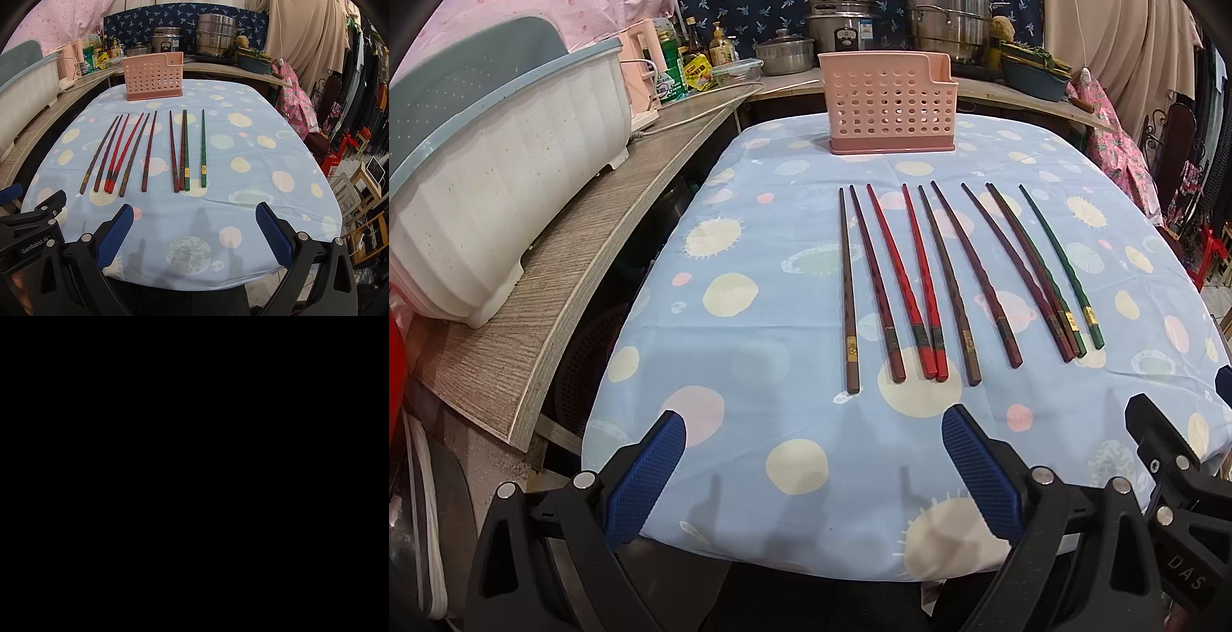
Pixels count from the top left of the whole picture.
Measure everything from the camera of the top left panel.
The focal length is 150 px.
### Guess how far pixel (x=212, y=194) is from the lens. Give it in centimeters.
The depth is 21.3 centimeters.

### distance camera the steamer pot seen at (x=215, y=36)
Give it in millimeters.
That's 676 millimeters.

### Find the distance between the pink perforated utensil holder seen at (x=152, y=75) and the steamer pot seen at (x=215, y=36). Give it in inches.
Close to 25.4 inches.

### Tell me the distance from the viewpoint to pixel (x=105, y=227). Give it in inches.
I'd say 2.9 inches.

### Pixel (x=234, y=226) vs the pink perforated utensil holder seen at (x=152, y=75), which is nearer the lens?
Pixel (x=234, y=226) is closest.

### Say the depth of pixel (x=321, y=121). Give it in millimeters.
1027 millimeters, roughly.

